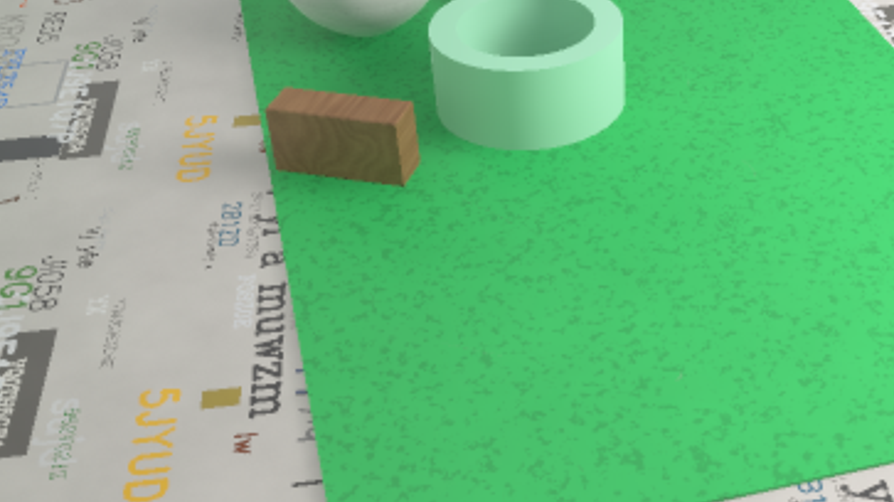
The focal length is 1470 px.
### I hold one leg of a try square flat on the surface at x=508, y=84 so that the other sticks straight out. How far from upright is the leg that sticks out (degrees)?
89

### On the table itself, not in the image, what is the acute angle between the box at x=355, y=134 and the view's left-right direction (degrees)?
21

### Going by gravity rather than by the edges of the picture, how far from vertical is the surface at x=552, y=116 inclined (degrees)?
0

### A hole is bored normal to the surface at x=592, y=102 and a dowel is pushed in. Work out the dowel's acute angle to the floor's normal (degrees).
90

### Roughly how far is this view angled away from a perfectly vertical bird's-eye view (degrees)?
55

